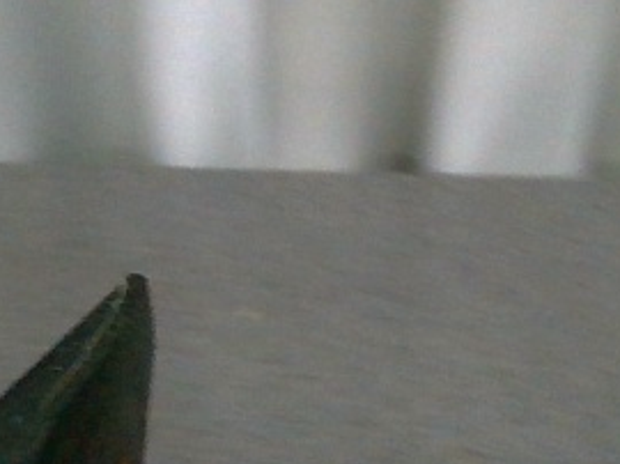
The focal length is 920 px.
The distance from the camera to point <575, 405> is 44.5 cm.
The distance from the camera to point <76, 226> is 54.0 cm.
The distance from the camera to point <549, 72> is 51.7 cm.
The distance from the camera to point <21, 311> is 48.6 cm.
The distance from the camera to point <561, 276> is 51.5 cm.
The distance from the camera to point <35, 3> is 50.9 cm.
